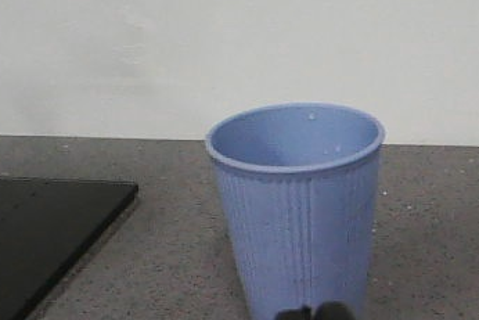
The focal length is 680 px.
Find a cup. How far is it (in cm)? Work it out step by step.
Pixel: (295, 215)
Endpoints: (229, 231), (375, 194)
Apparent size = sqrt((375 - 229)^2 + (231 - 194)^2) = 151 px
True size ≈ 6.8 cm
Depth = focal length * true size / apparent size = 680 * 6.8 / 151 = 30.6 cm
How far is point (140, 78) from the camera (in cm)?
58.0
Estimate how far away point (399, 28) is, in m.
0.527
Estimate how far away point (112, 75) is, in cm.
58.3
